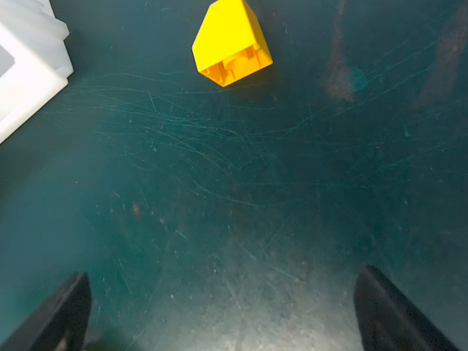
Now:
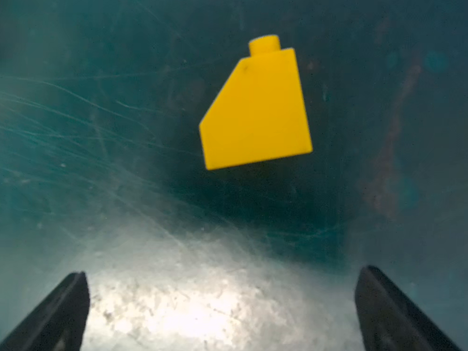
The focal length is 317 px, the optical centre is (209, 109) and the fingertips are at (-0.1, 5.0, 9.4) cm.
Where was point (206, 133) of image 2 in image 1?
[196, 52]
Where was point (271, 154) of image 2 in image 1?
[232, 52]
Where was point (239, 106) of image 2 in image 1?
[212, 31]
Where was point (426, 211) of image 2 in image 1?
[376, 87]
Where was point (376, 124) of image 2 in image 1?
[325, 38]
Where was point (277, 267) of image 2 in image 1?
[273, 158]
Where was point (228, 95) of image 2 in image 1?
[206, 26]
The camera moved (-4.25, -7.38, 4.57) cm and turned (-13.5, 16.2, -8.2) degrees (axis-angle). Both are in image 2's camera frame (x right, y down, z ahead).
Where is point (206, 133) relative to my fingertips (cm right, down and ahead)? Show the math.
Match in image 1: (196, 52)
Lens distortion: small
Without the rotation = (196, 52) rotated by (13.5, -16.2, 8.2) degrees = (113, -44)
Parallax in y = -44 - 133 = -177 px
Pixels from centre = -44 - 109 = -153 px
Depth = (focal length * move down - pixels from centre * move ahead) / parallax = (317 * (-7.38) - (-153) * 4.57) / (-177) = (-2339.46 - (-699.21)) / (-177) = -1640.25 / (-177) = 9.3 cm
Right of the camera = (x - centre x) * depth / focal length = (206 - 209) * 9.3 / 317 = -0.1 cm
Down from the camera = (y - centre y) * depth / focal length = (133 - 109) * 9.3 / 317 = 0.7 cm
Offset = (right, down, depth) - fingertips = (-0.1, 0.7, 9.3) - (-0.1, 5.0, 9.4) = (0.0, -4.3, -0.1) cm
If I closed now, would that point be between the fingertips? no
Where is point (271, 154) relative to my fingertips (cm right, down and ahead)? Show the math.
Match in image 1: (232, 52)
Lens distortion: small
Without the rotation = (232, 52) rotated by (13.5, -16.2, 8.2) degrees = (154, -34)
Parallax in y = -34 - 154 = -188 px
Pixels from centre = -34 - 109 = -143 px
Depth = (focal length * move down - pixels from centre * move ahead) / parallax = (317 * (-7.38) - (-143) * 4.57) / (-188) = (-2339.46 - (-653.51)) / (-188) = -1685.95 / (-188) = 9.0 cm
Right of the camera = (x - centre x) * depth / focal length = (271 - 209) * 9.0 / 317 = 1.8 cm
Down from the camera = (y - centre y) * depth / focal length = (154 - 109) * 9.0 / 317 = 1.3 cm
Offset = (right, down, depth) - fingertips = (1.8, 1.3, 9.0) - (-0.1, 5.0, 9.4) = (1.9, -3.7, -0.4) cm
If I closed now, would that point be between the fingertips? no
